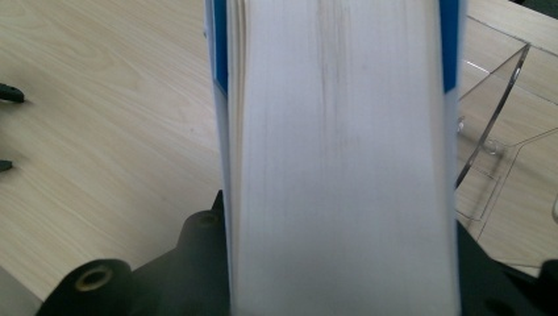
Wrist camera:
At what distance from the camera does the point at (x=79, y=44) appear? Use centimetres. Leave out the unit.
38.4
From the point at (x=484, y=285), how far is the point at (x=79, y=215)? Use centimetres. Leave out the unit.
37.4
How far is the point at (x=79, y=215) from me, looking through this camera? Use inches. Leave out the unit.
12.6
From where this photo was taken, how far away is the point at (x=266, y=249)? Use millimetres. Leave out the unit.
63
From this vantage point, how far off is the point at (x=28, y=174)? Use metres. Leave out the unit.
0.336
